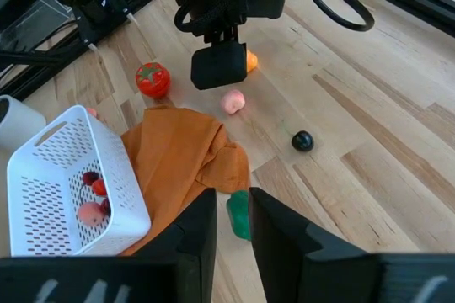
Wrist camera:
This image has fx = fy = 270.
Which direction, right or left, would a camera pan that heads away from the orange toy fruit near [90, 215]? right
Suppose the image is cut down the middle and the two halves trade places. Would the orange toy fruit near [90, 215] then sit in the left-hand half? no
